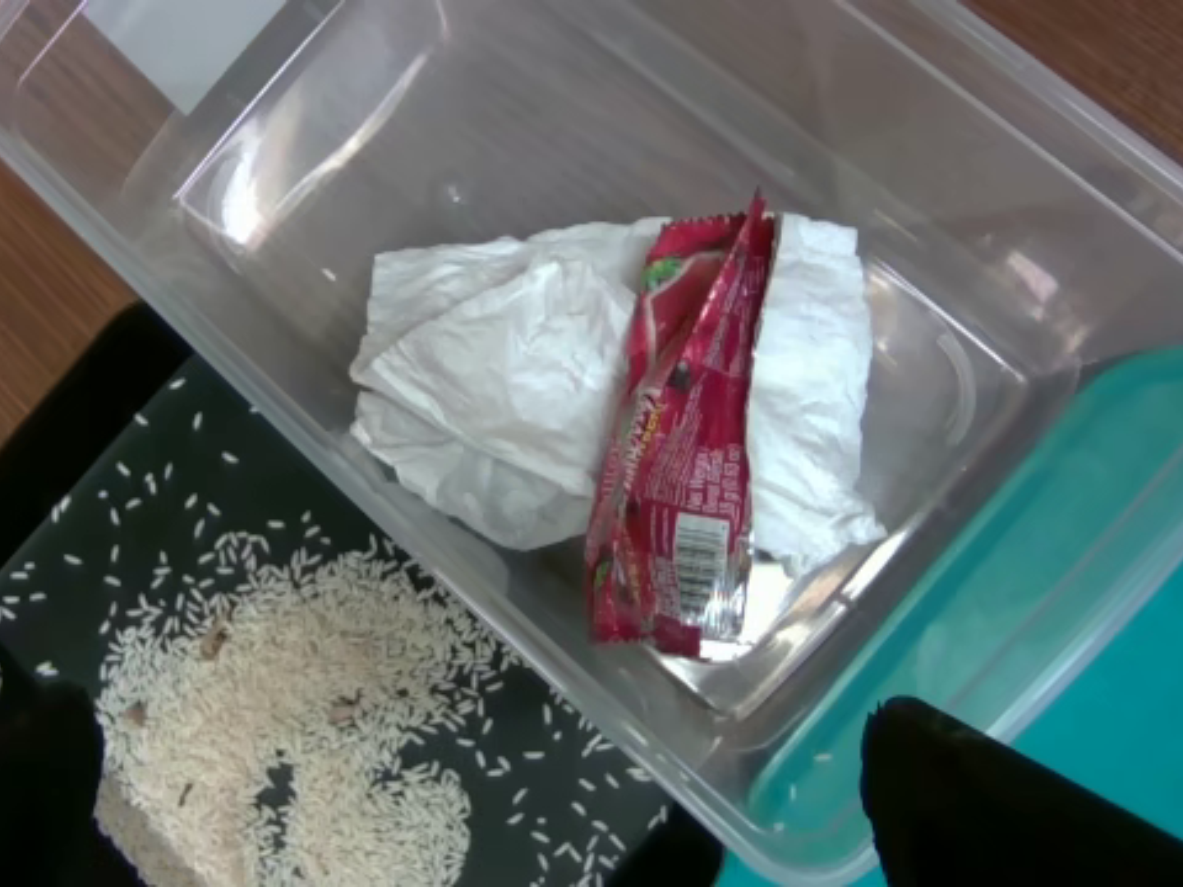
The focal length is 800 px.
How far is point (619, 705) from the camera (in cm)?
19.2
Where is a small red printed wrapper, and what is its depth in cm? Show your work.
Pixel: (666, 555)
Opposite edges: (659, 648), (693, 221)
Size in the image = √((693 - 659)² + (648 - 221)²) = 428 px
Real size ≈ 12.9 cm
Depth = focal length × real size / size in the image = 800 × 12.9 / 428 = 24.1 cm
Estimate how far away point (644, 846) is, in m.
0.281
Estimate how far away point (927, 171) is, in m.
0.245
